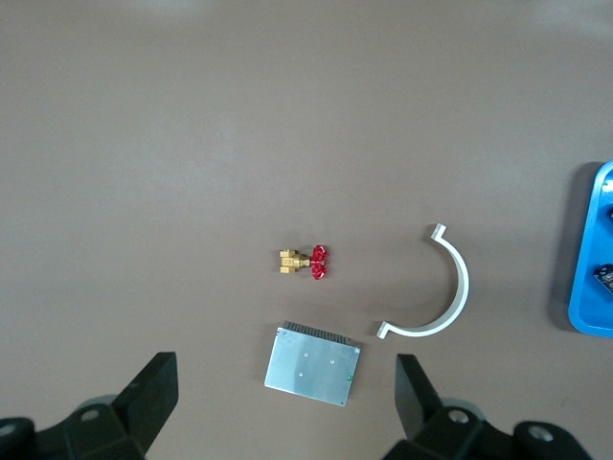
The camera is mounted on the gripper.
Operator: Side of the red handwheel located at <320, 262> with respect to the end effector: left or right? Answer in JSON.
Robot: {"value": "right"}
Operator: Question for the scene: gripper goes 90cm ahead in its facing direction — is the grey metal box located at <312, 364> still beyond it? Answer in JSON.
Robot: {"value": false}
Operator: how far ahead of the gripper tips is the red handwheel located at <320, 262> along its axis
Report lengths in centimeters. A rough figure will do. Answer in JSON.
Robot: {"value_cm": 39}
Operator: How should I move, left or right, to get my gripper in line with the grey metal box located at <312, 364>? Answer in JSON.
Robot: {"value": "right"}
